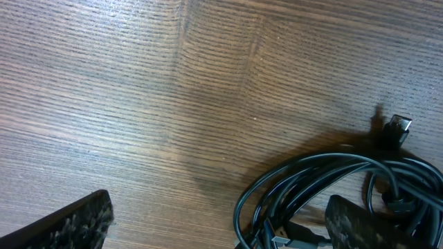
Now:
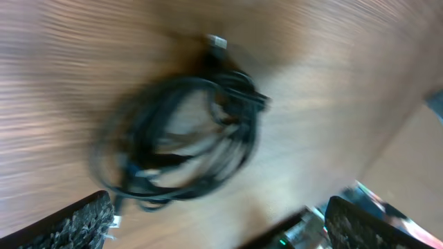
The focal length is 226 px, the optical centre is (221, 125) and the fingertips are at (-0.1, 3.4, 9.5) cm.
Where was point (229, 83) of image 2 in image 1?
[403, 172]
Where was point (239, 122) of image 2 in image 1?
[407, 223]
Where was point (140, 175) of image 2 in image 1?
[274, 239]
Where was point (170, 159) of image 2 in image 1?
[302, 232]
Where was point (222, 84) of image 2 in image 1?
[393, 171]
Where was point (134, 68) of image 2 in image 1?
[298, 130]
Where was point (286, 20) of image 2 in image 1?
out of view
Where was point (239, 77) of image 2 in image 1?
[421, 169]
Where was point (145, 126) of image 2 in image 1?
[290, 191]
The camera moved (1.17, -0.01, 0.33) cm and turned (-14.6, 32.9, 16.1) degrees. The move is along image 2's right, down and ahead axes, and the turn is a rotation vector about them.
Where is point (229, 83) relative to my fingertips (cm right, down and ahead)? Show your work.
Match in image 1: (403, 172)
Lens distortion: small, but the parallax is too slight for a reliable depth
Depth ≈ 15.8 cm
Right of the camera = (x − centre x) × depth / focal length = (229 − 221) × 15.8 / 226 = 0.6 cm
Down from the camera = (y − centre y) × depth / focal length = (83 − 125) × 15.8 / 226 = -2.9 cm
From the fingertips = (right, down, depth) − fingertips = (0.6, -2.9, 15.8) − (-0.1, 3.4, 9.5) = (0.7, -6.3, 6.3) cm
If I closed now, would that point be between the fingertips? no
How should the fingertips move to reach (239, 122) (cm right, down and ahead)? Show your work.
Match in image 1: (407, 223)
Lens distortion: small, but the parallax is too slight for a reliable depth
Depth ≈ 19.7 cm
Right of the camera = (x − centre x) × depth / focal length = (239 − 221) × 19.7 / 226 = 1.6 cm
Down from the camera = (y − centre y) × depth / focal length = (122 − 125) × 19.7 / 226 = -0.3 cm
From the fingertips = (right, down, depth) − fingertips = (1.6, -0.3, 19.7) − (-0.1, 3.4, 9.5) = (1.7, -3.7, 10.2) cm
If I closed now, would that point be between the fingertips? no
